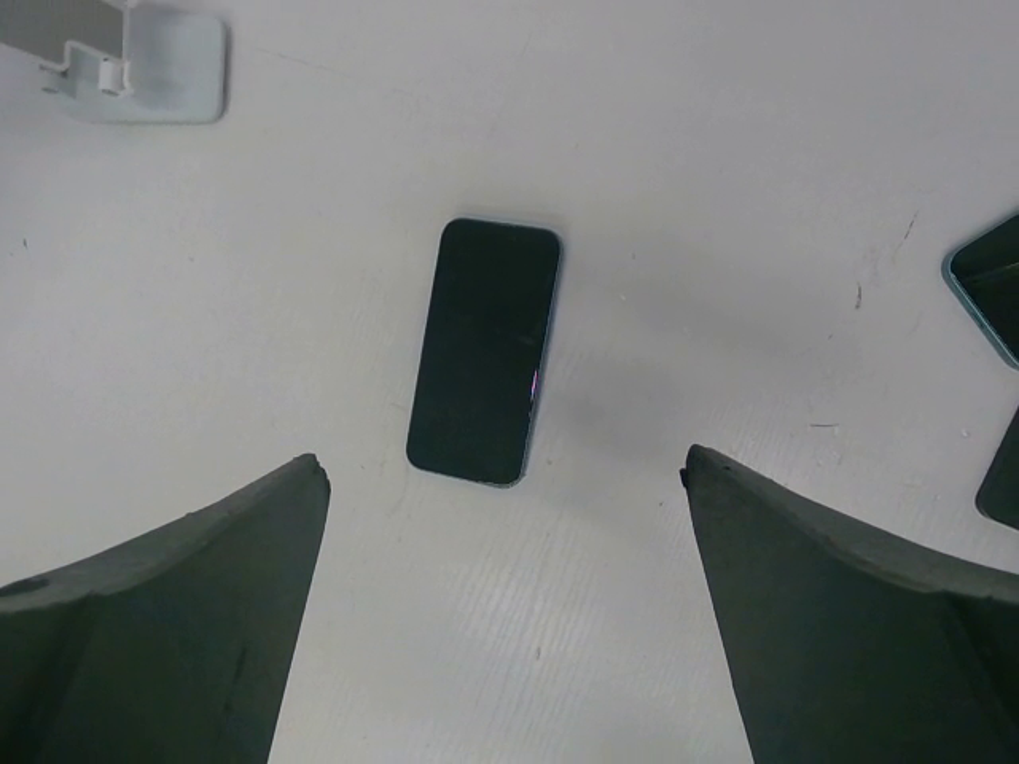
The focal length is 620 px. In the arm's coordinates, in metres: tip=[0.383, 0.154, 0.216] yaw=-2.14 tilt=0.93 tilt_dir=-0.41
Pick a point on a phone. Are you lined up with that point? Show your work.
Phone: at (484, 350)
Spot straight below the gripper: (583, 432)
Error right in the image ≈ -0.054 m
Error up in the image ≈ 0.046 m
Image right, in the arm's axes = (cos(yaw), sin(yaw)) = (cos(-2.14), sin(-2.14)) = (-0.539, -0.842)
Image up, in the arm's axes = (-sin(yaw), cos(yaw)) = (0.842, -0.539)
Move = error right × image right + error up × image up = -0.054 × (-0.539, -0.842) + 0.046 × (0.842, -0.539) = (0.068, 0.021) m
New position = tip + move = (0.383, 0.154) + (0.068, 0.021) = (0.451, 0.175) m
Length of the move = √(0.068² + 0.021²) = 0.071 m
Lined up (within 0.02 m)? 0.071 ≥ 0.02, so no
